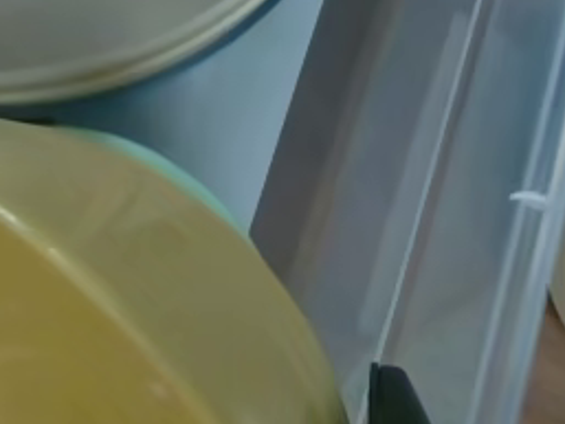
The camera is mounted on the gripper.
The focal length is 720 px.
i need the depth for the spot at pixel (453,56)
approximately 264 mm

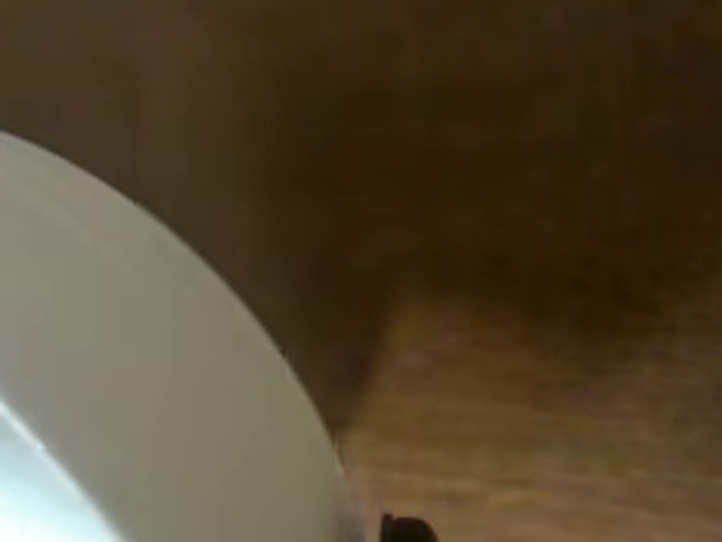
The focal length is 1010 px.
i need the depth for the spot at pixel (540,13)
approximately 111 mm

